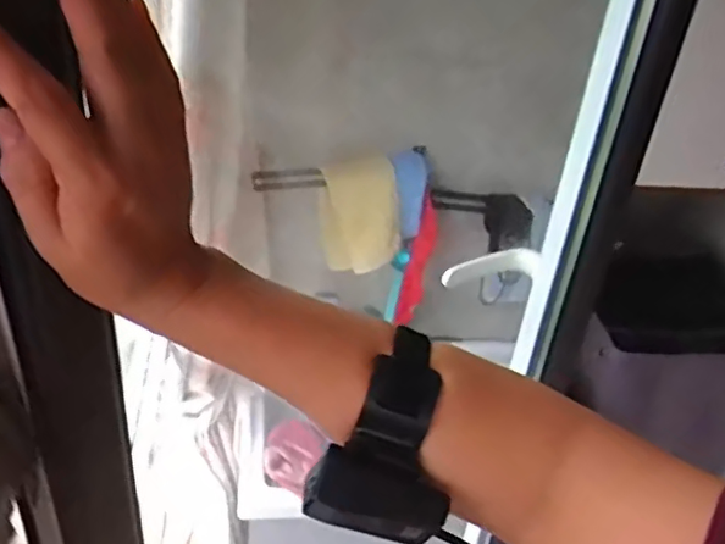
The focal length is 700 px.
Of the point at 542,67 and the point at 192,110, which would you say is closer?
the point at 192,110

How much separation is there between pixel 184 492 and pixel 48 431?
4.271 feet

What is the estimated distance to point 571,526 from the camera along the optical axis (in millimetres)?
345

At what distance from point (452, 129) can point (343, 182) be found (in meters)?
0.281

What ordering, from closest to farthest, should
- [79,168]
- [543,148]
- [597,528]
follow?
[79,168], [597,528], [543,148]

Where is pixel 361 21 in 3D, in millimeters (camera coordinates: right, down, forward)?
(-1, -559, 1551)

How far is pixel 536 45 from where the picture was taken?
4.164 feet

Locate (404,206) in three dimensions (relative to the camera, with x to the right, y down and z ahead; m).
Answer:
(0.095, -0.147, 1.564)

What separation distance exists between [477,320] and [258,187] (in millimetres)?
646

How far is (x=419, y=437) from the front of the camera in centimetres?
35.9

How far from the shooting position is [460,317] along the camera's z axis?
1.748m

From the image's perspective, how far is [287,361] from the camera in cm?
35.7

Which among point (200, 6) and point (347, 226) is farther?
point (347, 226)

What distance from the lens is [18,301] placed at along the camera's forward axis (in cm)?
38.7

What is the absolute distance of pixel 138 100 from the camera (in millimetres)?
307

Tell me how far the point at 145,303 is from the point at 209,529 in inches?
56.44

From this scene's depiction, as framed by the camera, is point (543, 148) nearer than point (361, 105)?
Yes

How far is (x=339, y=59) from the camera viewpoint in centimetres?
164.0

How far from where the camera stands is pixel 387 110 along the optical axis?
163.3cm

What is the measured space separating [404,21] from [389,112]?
22.7 cm

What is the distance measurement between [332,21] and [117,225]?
1.412m

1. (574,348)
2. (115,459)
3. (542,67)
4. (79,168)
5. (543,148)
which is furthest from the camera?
(574,348)

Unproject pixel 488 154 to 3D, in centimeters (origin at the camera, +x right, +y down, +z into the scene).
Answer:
(28.0, -26.1, 154.1)
